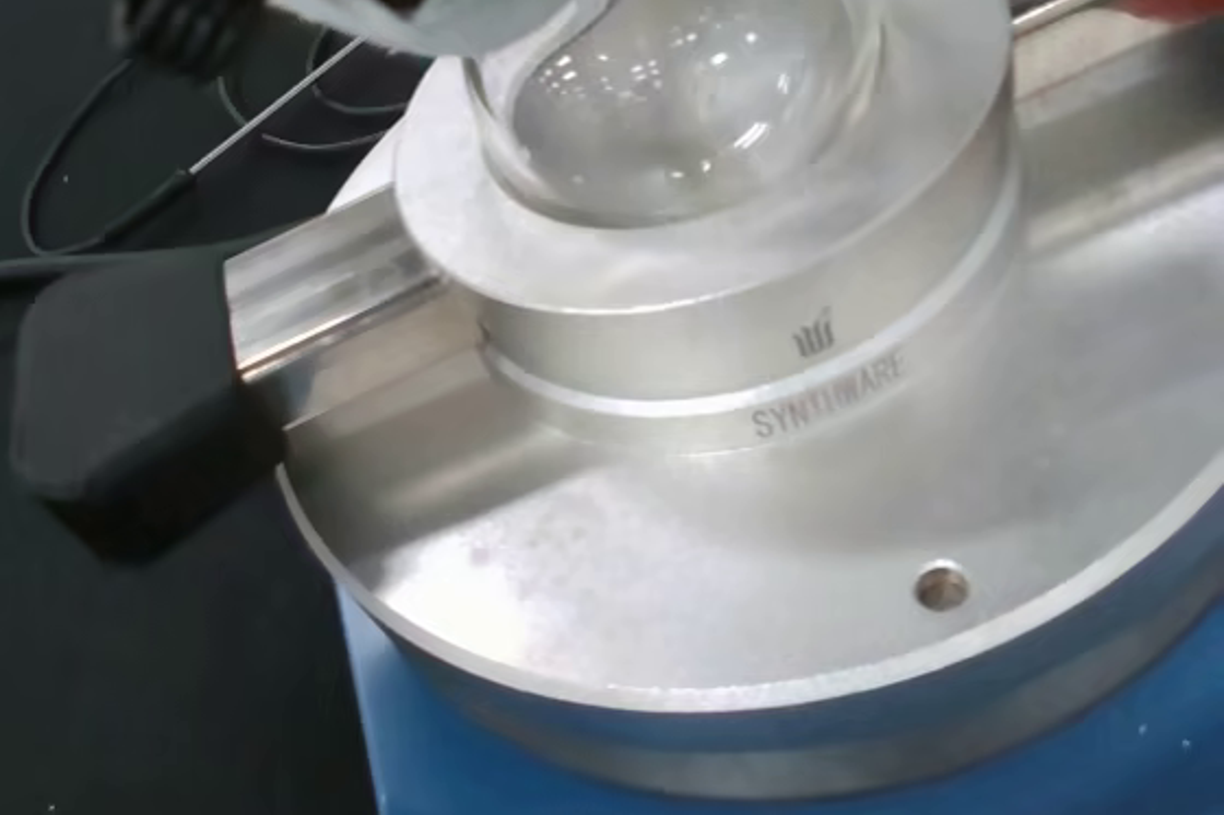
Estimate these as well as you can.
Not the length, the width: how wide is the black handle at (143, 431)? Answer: Maybe 30 millimeters.
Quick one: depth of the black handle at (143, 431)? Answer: Estimated at 168 millimeters.
